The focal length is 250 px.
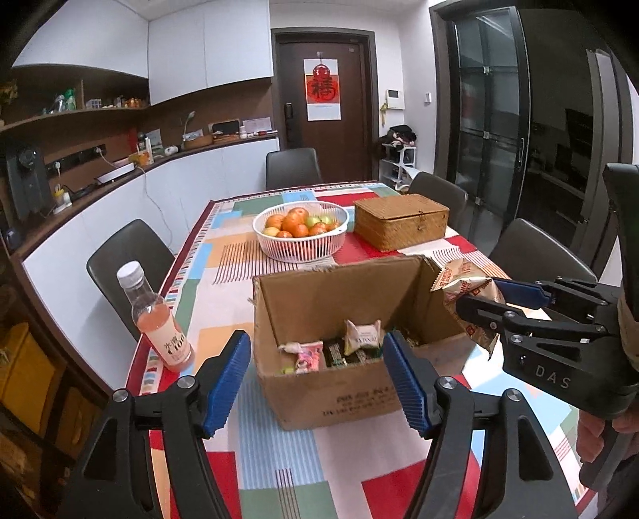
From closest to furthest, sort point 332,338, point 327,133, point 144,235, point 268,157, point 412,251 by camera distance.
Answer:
1. point 332,338
2. point 412,251
3. point 144,235
4. point 268,157
5. point 327,133

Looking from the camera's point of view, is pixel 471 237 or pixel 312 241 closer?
pixel 312 241

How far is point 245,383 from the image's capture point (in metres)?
0.33

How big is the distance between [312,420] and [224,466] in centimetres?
13.6

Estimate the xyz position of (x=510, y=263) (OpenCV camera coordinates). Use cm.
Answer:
(57.5, -2.5, 56.3)

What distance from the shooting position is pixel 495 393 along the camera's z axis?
0.27 meters

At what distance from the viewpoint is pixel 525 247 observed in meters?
0.52

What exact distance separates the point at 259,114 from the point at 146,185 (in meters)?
1.15

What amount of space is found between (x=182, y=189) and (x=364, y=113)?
1853mm

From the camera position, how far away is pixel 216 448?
0.24 metres

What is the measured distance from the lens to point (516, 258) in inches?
21.48

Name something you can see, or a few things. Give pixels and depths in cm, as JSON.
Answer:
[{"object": "colourful patchwork tablecloth", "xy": [279, 451], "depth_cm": 24.4}, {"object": "open brown cardboard box", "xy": [339, 343], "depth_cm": 35.9}, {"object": "small wrapped snacks", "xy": [361, 337], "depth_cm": 33.4}, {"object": "white cap", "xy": [130, 274], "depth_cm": 25.0}]

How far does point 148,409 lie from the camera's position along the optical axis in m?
0.07

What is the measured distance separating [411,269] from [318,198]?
747 mm

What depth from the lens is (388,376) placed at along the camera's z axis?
20.7cm

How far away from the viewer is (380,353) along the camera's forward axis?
0.34 metres

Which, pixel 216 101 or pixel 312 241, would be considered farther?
pixel 216 101

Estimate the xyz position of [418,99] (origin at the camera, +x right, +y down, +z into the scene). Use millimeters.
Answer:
(900, -1528, 1644)
